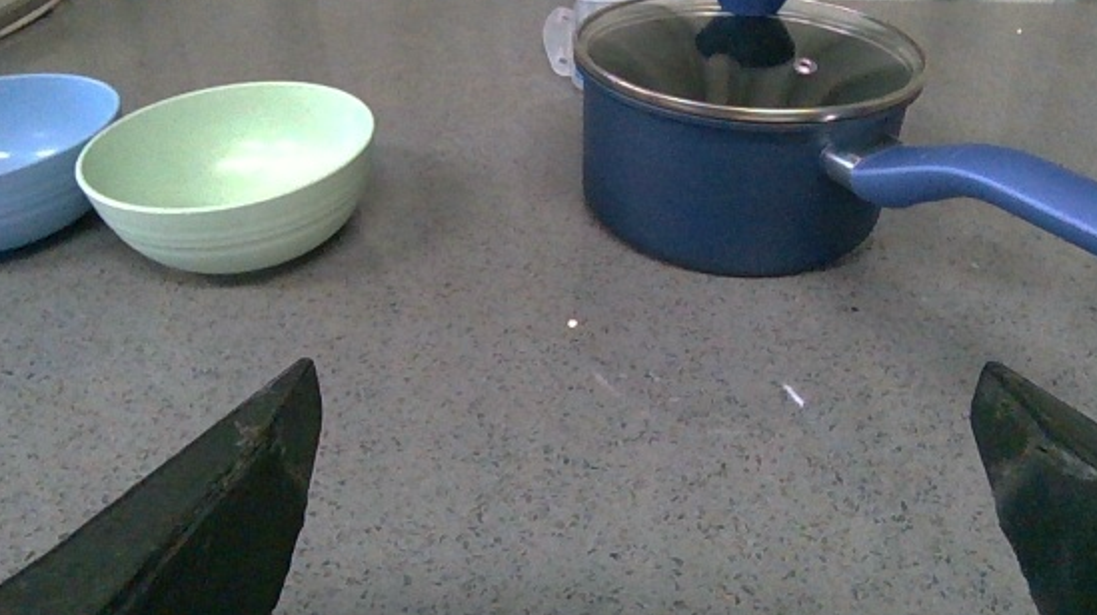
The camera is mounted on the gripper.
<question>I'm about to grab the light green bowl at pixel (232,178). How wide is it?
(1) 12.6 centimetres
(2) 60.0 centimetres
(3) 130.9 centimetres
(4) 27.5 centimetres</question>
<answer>1</answer>
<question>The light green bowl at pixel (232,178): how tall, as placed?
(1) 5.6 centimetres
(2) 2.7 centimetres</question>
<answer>1</answer>
